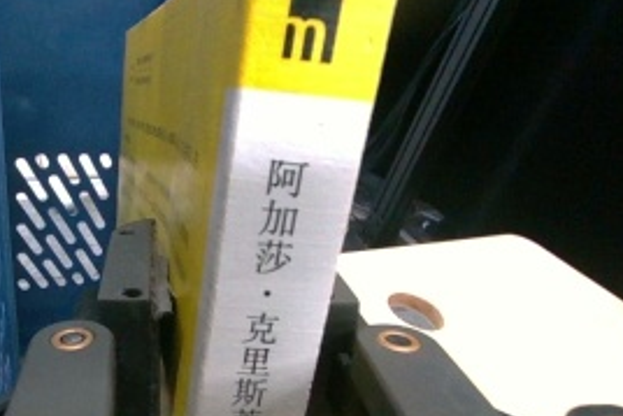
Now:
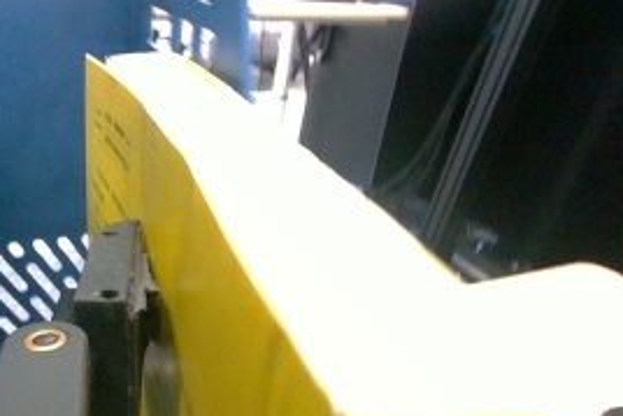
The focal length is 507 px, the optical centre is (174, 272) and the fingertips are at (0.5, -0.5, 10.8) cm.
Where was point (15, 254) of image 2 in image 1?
[41, 165]
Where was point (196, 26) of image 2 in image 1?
out of view
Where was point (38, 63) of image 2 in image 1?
out of view
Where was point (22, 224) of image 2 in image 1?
[52, 138]
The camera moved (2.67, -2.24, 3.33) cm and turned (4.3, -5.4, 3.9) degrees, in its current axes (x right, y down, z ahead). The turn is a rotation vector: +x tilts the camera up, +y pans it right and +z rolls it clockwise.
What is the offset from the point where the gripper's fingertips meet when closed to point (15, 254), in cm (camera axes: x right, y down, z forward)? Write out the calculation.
Same point in image 1: (41, 165)
Lens distortion: small
Without the rotation = (41, 165) rotated by (-4.3, 5.4, -3.9) degrees = (87, 213)
Shift in x = 87 − 15 = 72 px
Pixels from centre = 87 − 174 = -87 px
Depth = (focal length × move right − pixels from centre × move ahead) ÷ shift = (507 × 2.67 − (-87) × 3.33) ÷ 72 = (1353.69 − (-289.71)) ÷ 72 = 1643.4 ÷ 72 = 22.8 cm
Right of the camera = (x − centre x) × depth ÷ focal length = (15 − 174) × 22.8 ÷ 507 = -7.2 cm
Down from the camera = (y − centre y) × depth ÷ focal length = (254 − 272) × 22.8 ÷ 507 = -0.8 cm
Offset = (right, down, depth) − fingertips = (-7.2, -0.8, 22.8) − (0.5, -0.5, 10.8) = (-7.7, -0.3, 12.0) cm
Between the fingers? no
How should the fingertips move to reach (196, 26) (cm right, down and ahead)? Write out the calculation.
Same point in image 1: out of view, so can't triangulate
Depth by eye ≈ 13.0 cm
Right of the camera = (x − centre x) × depth ÷ focal length = (196 − 174) × 13.0 ÷ 507 = 0.6 cm
Down from the camera = (y − centre y) × depth ÷ focal length = (26 − 272) × 13.0 ÷ 507 = -6.3 cm
Offset = (right, down, depth) − fingertips = (0.6, -6.3, 13.0) − (0.5, -0.5, 10.8) = (0.1, -5.8, 2.2) cm
Between the fingers? no
